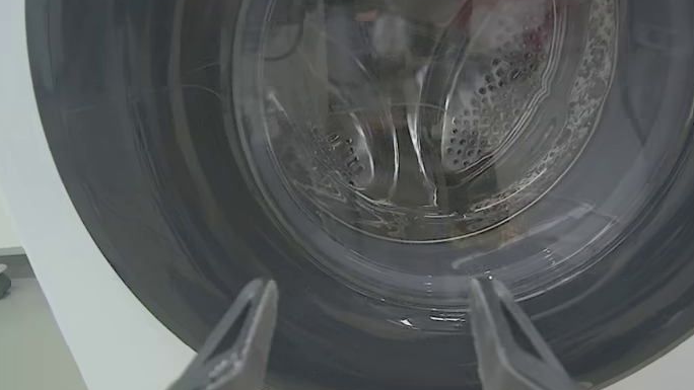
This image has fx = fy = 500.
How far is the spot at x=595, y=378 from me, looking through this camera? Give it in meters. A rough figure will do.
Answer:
0.37
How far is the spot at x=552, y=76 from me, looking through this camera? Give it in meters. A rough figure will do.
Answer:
0.36
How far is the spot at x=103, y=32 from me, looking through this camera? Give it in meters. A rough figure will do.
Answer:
0.28
